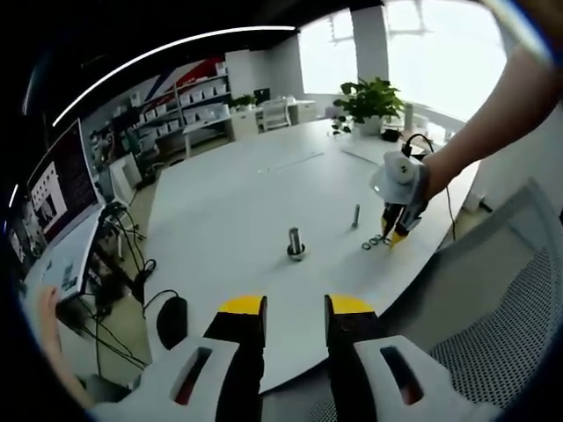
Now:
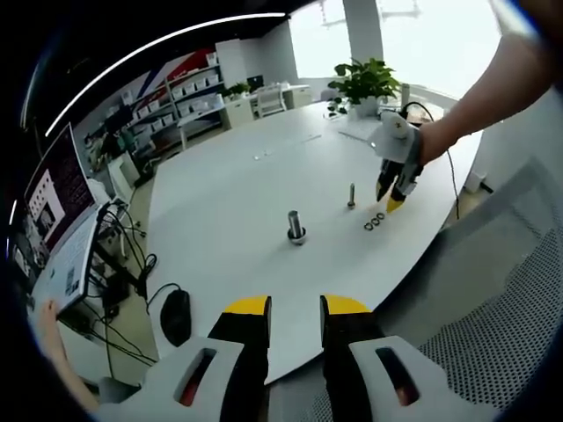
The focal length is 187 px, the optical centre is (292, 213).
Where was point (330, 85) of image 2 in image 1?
[335, 103]
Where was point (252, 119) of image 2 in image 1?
[257, 132]
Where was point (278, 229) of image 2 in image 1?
[278, 244]
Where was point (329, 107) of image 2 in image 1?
[333, 125]
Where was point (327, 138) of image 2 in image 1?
[330, 156]
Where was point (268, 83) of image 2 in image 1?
[275, 96]
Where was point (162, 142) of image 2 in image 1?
[166, 147]
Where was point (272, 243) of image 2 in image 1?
[271, 257]
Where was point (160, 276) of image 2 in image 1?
[158, 281]
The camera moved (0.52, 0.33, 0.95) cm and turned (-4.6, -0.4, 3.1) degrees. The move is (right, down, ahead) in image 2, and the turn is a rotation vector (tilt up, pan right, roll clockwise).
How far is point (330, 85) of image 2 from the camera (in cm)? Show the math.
Same point in image 1: (335, 103)
Lens distortion: too large to triangulate
Estimated depth ≈ 87.0 cm
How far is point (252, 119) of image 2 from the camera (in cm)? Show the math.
Same point in image 1: (257, 132)
Lens distortion: too large to triangulate
Estimated depth ≈ 290.5 cm
